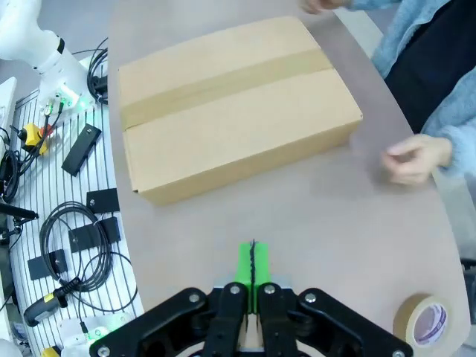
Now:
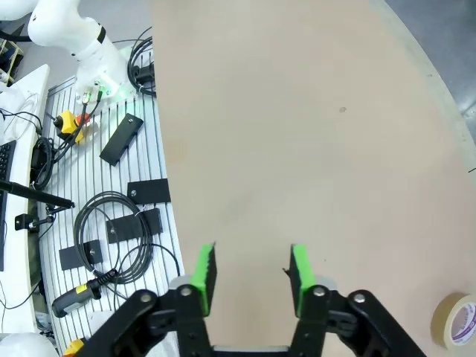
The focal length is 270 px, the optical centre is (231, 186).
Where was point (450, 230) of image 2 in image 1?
[409, 228]
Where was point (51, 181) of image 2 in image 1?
[18, 193]
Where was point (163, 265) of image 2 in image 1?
[123, 272]
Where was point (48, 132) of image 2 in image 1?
[15, 144]
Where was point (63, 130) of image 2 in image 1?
[27, 142]
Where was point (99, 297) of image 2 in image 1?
[65, 306]
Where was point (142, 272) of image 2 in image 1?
[104, 279]
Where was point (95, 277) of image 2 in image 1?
[61, 285]
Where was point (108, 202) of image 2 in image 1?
[70, 212]
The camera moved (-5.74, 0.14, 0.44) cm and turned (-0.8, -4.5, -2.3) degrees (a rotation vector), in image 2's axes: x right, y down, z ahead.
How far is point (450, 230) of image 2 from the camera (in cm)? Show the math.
Same point in image 1: (409, 228)
Lens distortion: too large to triangulate
Estimated depth ≈ 37.1 cm
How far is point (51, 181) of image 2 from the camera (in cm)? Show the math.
Same point in image 1: (18, 193)
Lens distortion: too large to triangulate
Estimated depth ≈ 70.2 cm
